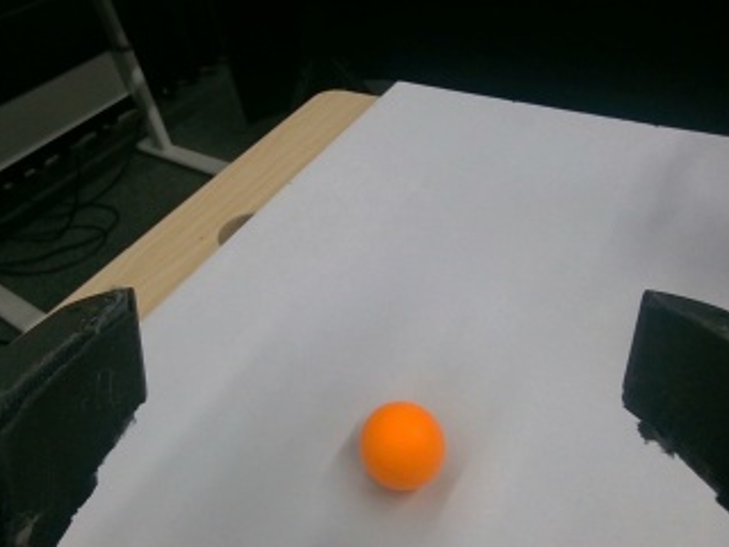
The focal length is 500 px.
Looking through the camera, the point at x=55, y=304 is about 130.4 centimetres away.
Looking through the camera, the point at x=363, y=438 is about 23.1 centimetres away.
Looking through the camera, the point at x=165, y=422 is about 27.9 centimetres away.
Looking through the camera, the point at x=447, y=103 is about 49.8 centimetres away.
